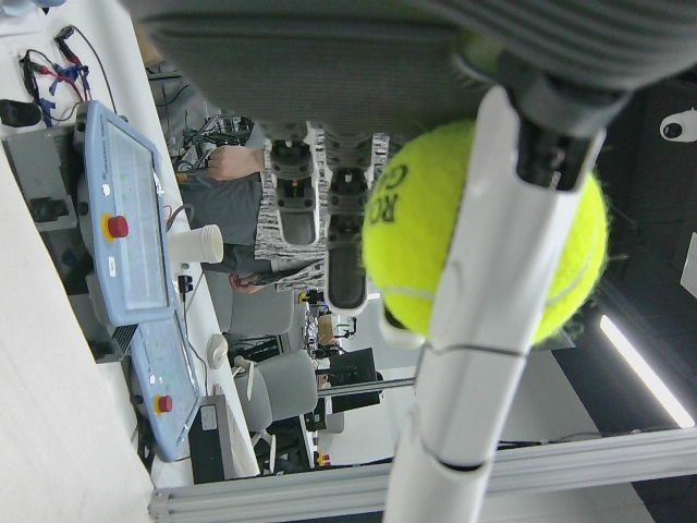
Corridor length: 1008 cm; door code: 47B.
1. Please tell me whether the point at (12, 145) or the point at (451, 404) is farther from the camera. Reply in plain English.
When the point at (12, 145) and the point at (451, 404) are compared by camera distance, the farther is the point at (12, 145).
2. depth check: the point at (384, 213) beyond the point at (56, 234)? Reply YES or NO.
NO
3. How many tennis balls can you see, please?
There is one tennis ball in view.
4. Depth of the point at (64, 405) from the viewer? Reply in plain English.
Judging by eye, the point at (64, 405) is 47.5 cm from the camera.
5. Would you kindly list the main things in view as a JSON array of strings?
["tennis ball", "robot hand", "blue control panels", "red buttons", "white cup", "office chairs", "person", "cables", "metal frame", "ceiling light"]
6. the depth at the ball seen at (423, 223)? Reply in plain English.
Along the camera's viewing axis, the ball seen at (423, 223) is 9.0 cm out.
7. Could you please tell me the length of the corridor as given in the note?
The corridor's length is given as 1008 cm.
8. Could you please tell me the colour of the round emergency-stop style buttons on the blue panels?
Red
